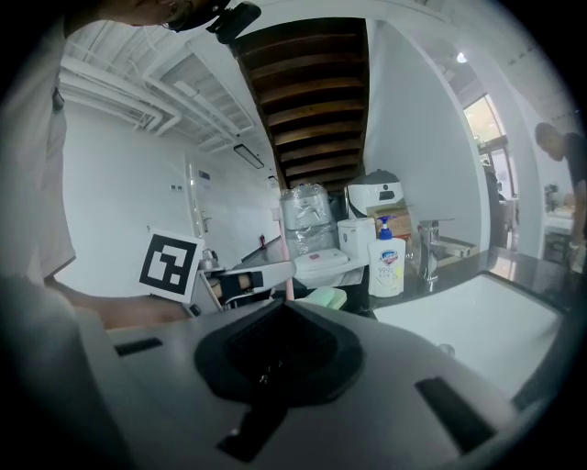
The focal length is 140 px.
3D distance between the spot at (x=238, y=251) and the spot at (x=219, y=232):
0.62 meters
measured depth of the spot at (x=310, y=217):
1.33 meters
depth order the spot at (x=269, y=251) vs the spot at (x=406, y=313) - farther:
the spot at (x=269, y=251)
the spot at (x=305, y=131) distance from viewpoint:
1.51 meters
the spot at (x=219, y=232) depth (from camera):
2.22 meters
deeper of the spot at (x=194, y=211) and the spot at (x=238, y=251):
the spot at (x=238, y=251)
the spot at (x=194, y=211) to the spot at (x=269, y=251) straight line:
2.08 meters
